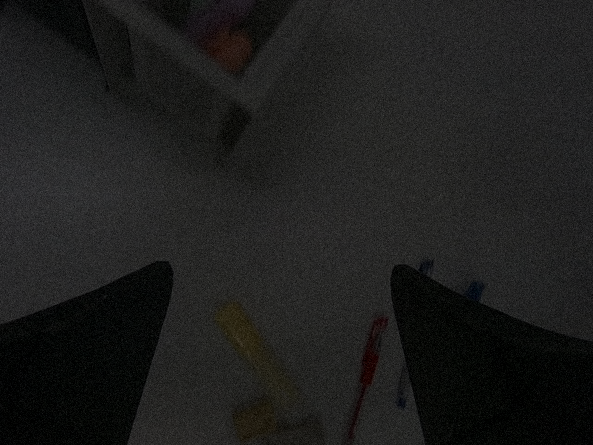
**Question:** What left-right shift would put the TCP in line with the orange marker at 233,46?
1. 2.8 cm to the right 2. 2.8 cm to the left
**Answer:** 2. 2.8 cm to the left

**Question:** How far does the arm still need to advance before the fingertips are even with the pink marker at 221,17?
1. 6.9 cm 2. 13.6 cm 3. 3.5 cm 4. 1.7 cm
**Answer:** 2. 13.6 cm

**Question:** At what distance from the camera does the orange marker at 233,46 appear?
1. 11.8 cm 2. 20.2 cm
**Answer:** 2. 20.2 cm

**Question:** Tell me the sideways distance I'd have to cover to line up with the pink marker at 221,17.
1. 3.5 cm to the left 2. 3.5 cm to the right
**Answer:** 1. 3.5 cm to the left

